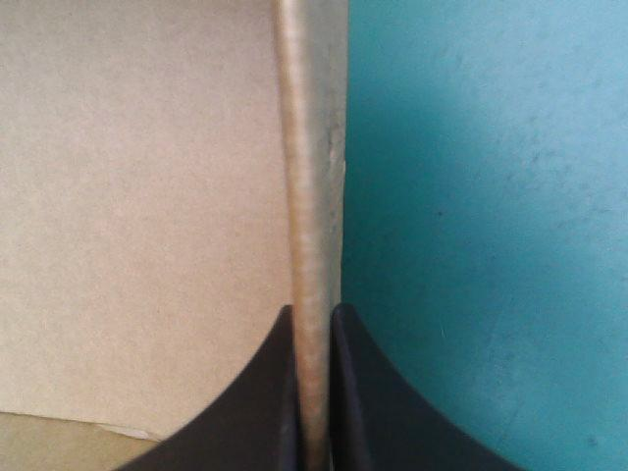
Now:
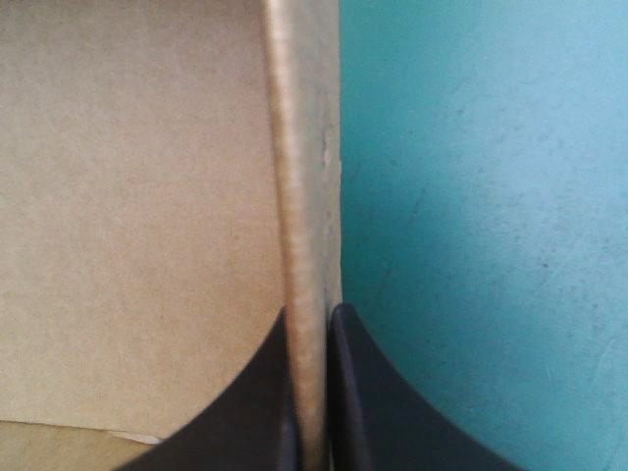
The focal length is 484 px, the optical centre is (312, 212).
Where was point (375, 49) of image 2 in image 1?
out of view
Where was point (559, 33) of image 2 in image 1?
out of view
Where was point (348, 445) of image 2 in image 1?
on the gripper
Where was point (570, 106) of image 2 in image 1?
[456, 20]
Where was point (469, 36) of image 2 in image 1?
out of view
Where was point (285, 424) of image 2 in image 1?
on the gripper
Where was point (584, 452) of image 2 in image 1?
[480, 423]
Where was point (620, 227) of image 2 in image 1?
[514, 164]
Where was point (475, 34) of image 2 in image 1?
out of view
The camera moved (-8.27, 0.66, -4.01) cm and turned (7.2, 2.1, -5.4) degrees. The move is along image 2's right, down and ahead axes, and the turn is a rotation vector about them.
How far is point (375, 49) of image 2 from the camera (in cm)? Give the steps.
Match in image 1: out of view, so can't triangulate
Estimated depth ≈ 33.5 cm
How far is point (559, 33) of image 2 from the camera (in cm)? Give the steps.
Match in image 1: out of view, so can't triangulate
Estimated depth ≈ 29.1 cm
